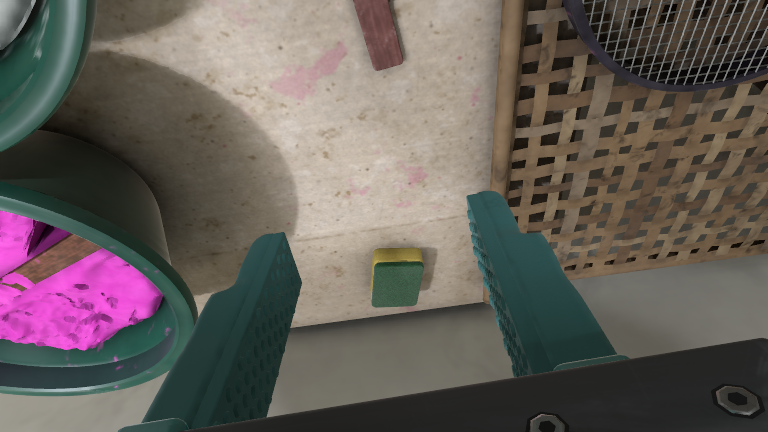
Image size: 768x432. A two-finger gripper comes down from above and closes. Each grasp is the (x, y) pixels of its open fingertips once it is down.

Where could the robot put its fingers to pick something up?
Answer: [[364, 273], [425, 271]]

